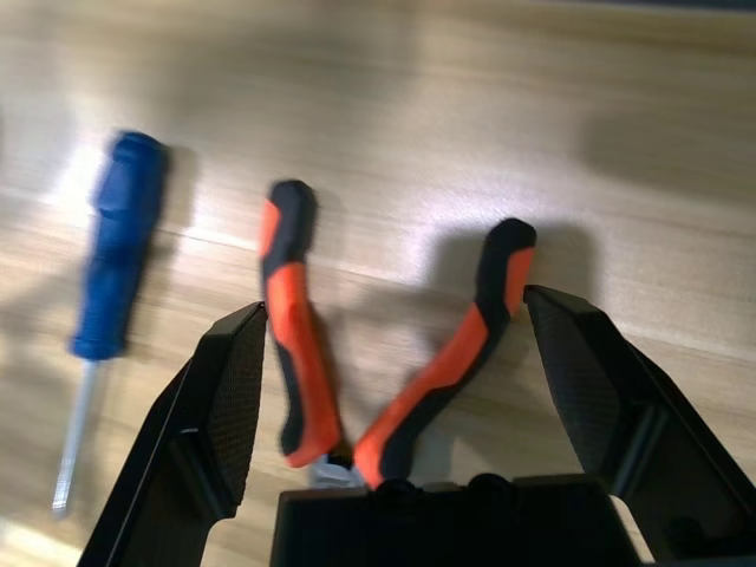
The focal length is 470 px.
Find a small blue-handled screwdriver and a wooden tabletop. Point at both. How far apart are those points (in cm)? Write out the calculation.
Small blue-handled screwdriver: at (106, 295), depth: about 18.2 cm
Wooden tabletop: at (496, 106), depth: about 17.3 cm
Offset across the image: about 16.6 cm
Depth offset = 18.2 - 17.3 = 0.9 cm
Straight-line distance = sqrt(offset across the image^2 + depth offset^2) = sqrt(16.6^2 + 0.9^2) = 16.6 cm
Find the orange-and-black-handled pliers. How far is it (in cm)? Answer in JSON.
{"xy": [409, 409], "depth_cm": 16.1}
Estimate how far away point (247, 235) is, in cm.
19.1
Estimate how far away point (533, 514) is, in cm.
6.1
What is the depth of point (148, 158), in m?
0.186
